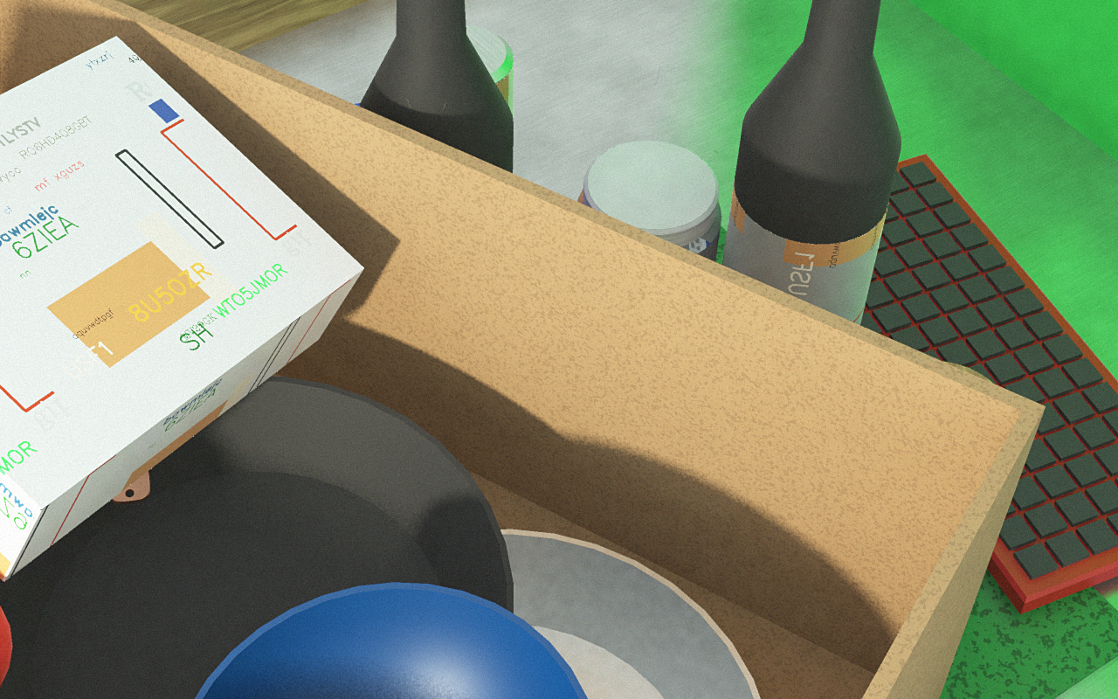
The point at 607,323: more than 150 centimetres from the lens or not?
(a) Yes
(b) No
b
camera to the box at pixel 134,287 distance pls
(a) 36 centimetres
(b) 53 centimetres
(c) 25 centimetres
(d) 76 centimetres
d
Can you tell me which is farther away, the point at 879,256 or the point at 127,508?
(a) the point at 879,256
(b) the point at 127,508
a
